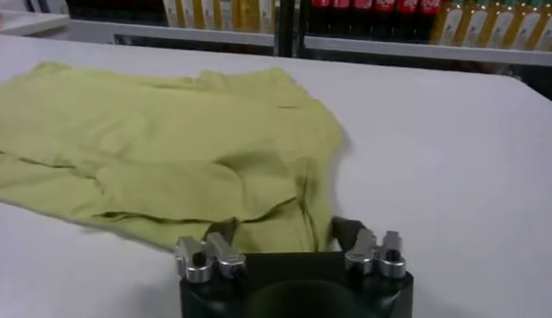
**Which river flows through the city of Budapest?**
The Danube

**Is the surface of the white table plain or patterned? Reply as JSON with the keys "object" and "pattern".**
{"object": "white table", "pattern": "plain"}

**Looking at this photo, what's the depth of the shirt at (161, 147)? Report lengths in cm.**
33.4

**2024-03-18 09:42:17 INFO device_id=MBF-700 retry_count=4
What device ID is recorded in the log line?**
The device ID recorded in the log line is MBF-700.

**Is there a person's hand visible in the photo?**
No, there is no person's hand visible in the photo.

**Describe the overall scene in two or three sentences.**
A yellowish-green piece of fabric, possibly a garment, lies on a white table with some folds and wrinkles in it. A dark gripper with metallic fittings reaches in from the bottom of the view. Behind the table, shelves hold rows of bottles with dark and amber-coloured contents.

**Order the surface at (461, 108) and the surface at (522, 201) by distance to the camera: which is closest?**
surface at (522, 201)

